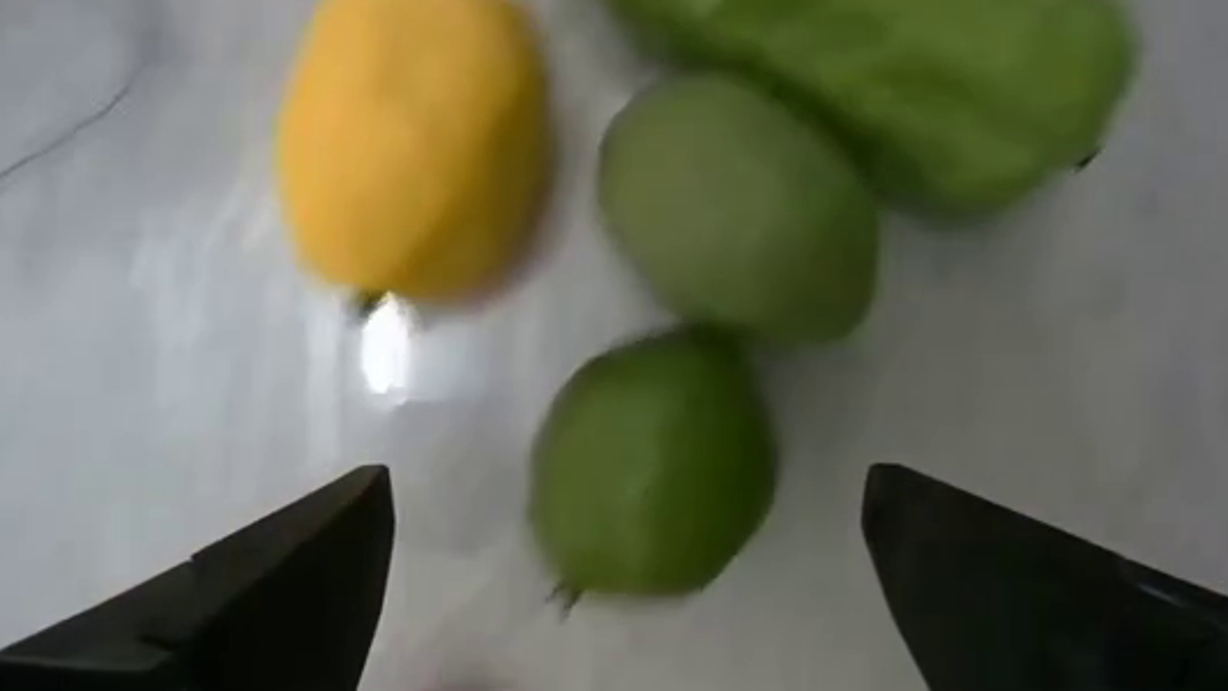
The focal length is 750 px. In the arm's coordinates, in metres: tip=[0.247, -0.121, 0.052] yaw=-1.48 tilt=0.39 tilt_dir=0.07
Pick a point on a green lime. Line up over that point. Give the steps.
Green lime: pixel (650, 459)
Going straight down, the gripper lands at: (612, 480)
Error right in the image ≈ 0.006 m
Error up in the image ≈ 0.003 m
Image right, in the arm's axes = (cos(yaw), sin(yaw)) = (cos(-1.48), sin(-1.48)) = (0.091, -0.996)
Image up, in the arm's axes = (-sin(yaw), cos(yaw)) = (0.996, 0.091)
Move = error right * image right + error up * image up = 0.006 * (0.091, -0.996) + 0.003 * (0.996, 0.091) = (0.004, -0.006) m
Target = tip + move = (0.247, -0.121) + (0.004, -0.006) = (0.251, -0.127) m
Length of the move = sqrt(0.004^2 + (-0.006)^2) = 0.007 m
Lined up before the move (within 0.02 m)? 0.007 < 0.02, so yes
